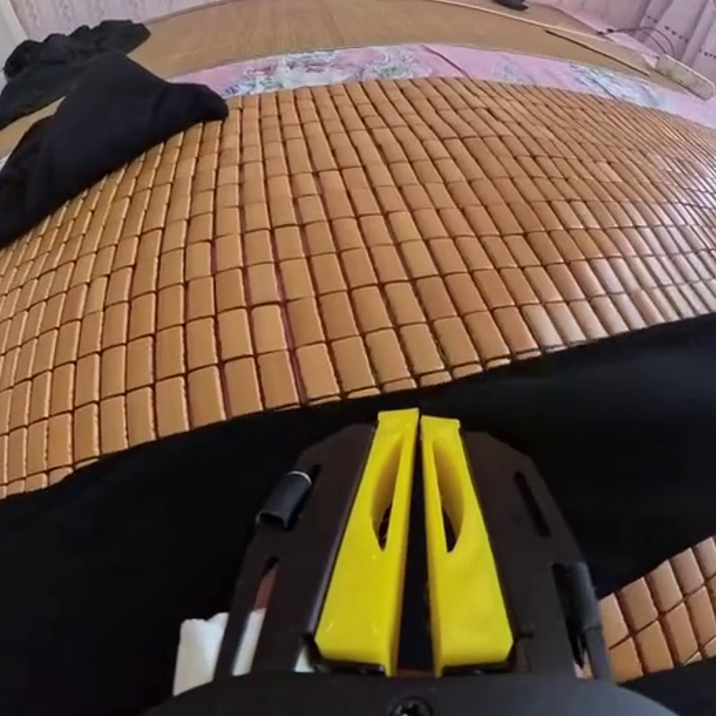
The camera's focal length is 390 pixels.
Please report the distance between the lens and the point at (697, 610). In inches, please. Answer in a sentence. The depth of the point at (697, 610) is 7.2 in.
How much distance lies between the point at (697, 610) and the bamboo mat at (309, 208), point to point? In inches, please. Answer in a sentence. distance from the point at (697, 610) to the bamboo mat at (309, 208) is roughly 20.7 in
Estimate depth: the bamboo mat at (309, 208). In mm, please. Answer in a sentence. The z-distance from the camera to the bamboo mat at (309, 208) is 405 mm.
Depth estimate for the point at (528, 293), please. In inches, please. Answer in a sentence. In this image, the depth of the point at (528, 293) is roughly 13.7 in.
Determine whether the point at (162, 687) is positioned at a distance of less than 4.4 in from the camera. no
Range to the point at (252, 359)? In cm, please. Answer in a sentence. From the lens, the point at (252, 359) is about 31.1 cm away.
